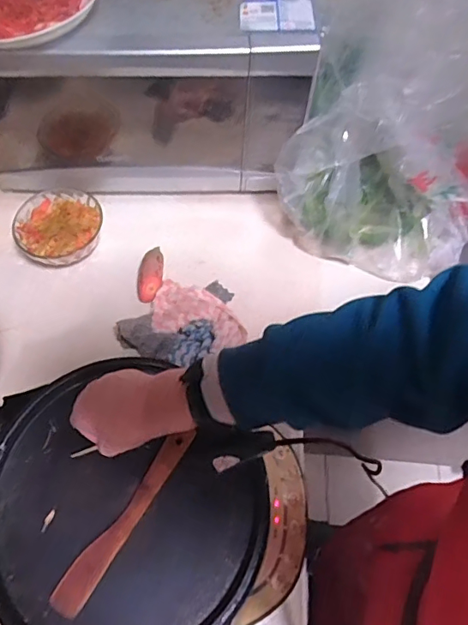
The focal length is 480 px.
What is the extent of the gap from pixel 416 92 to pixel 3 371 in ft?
2.008

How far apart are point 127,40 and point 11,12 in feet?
0.434

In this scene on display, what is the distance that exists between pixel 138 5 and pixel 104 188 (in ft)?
0.854

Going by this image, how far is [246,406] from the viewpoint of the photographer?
0.396 metres

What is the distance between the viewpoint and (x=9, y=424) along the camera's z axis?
0.511 m

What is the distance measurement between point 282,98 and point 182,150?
6.39 inches

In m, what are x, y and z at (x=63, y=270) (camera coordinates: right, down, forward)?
(-0.250, -0.062, 0.682)

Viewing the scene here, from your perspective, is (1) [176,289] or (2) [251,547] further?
(1) [176,289]

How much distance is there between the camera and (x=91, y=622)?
44.8cm

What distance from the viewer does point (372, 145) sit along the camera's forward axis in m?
0.574

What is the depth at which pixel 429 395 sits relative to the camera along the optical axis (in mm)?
346

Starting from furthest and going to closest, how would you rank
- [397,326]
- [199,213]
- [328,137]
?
[199,213] → [328,137] → [397,326]

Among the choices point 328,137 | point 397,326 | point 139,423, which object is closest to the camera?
point 397,326

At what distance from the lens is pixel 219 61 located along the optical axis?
20.55 inches

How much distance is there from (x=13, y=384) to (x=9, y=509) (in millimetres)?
171

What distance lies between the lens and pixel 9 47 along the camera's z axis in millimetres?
481

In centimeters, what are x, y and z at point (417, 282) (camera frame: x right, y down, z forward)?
(25.8, -4.5, 69.8)

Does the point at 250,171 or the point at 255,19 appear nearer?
the point at 255,19

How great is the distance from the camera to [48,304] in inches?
26.19

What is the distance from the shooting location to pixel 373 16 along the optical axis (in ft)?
2.171

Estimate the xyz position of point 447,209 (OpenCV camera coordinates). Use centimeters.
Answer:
(29.4, -14.5, 68.1)

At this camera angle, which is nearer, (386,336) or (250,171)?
(386,336)

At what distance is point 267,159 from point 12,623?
60.4cm
